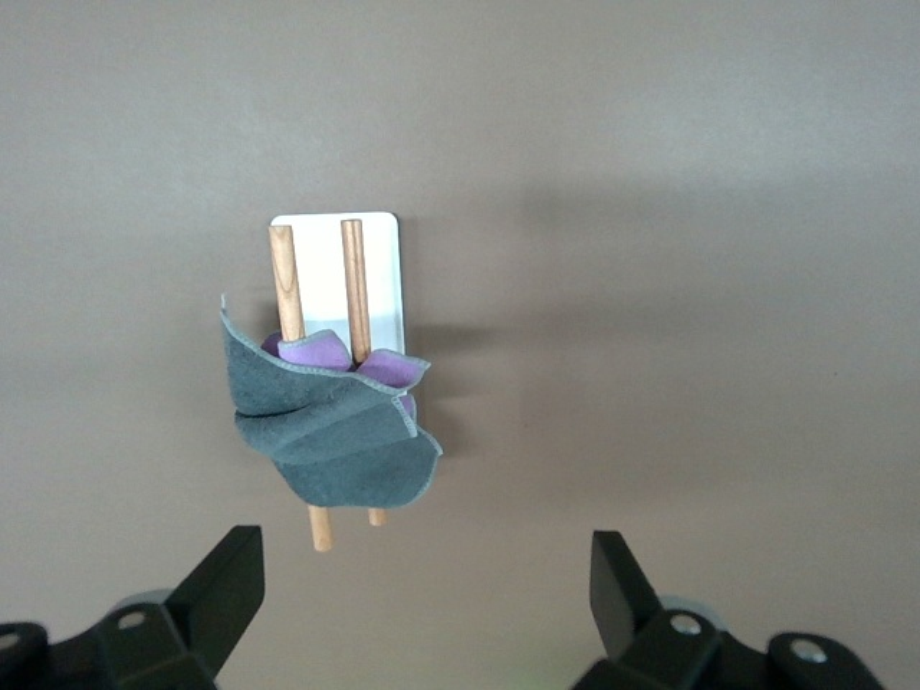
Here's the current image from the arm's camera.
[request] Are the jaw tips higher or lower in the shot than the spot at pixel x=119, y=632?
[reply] Higher.
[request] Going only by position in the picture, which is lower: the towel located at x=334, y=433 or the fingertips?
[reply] The fingertips.
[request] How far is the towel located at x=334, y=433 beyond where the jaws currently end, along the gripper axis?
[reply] 8.4 inches.
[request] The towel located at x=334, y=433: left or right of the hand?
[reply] Left.
